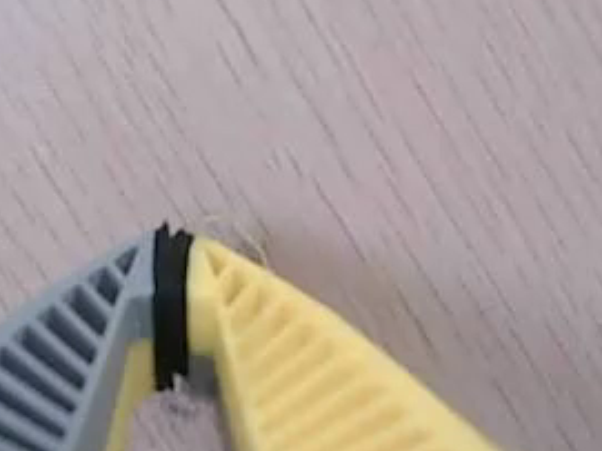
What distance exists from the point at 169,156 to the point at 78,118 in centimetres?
1.3

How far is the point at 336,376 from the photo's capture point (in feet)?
0.340

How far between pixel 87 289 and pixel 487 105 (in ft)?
0.184

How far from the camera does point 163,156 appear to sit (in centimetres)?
13.6

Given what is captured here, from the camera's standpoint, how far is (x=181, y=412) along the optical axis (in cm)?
14.3

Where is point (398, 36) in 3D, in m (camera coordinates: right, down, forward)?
(0.013, -0.024, 0.130)

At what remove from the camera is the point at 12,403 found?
9.7 centimetres

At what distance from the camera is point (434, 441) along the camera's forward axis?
96 millimetres

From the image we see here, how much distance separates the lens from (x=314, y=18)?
130mm

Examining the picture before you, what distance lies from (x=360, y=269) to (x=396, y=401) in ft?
0.129

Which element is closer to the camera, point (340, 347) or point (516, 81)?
point (340, 347)

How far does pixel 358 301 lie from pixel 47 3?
0.058 m

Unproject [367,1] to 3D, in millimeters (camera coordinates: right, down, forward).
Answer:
(9, -29, 129)

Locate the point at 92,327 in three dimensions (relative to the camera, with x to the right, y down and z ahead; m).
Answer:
(-0.023, 0.011, 0.111)

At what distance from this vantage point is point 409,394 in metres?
0.101

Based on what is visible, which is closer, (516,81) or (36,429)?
(36,429)

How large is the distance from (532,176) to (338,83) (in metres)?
0.028

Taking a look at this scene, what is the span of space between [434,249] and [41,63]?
0.191ft

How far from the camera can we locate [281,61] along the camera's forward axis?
0.132 m

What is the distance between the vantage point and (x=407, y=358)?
14.1 cm
